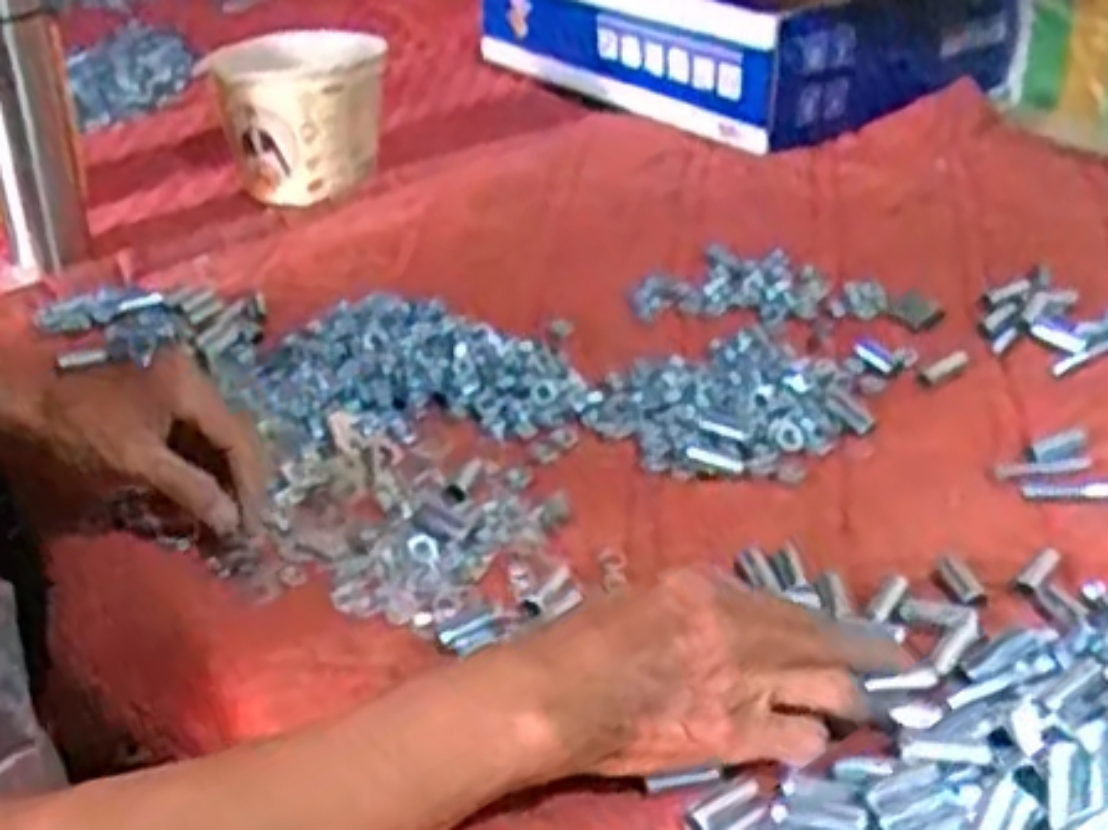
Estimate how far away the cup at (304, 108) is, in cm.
120.7
